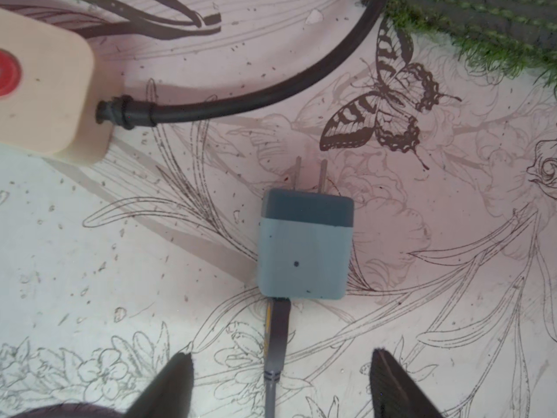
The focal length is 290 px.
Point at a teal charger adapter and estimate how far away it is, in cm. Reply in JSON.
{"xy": [304, 248], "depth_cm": 13.0}
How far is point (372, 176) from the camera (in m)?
0.167
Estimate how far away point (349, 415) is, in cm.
16.0
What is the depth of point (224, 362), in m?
0.148
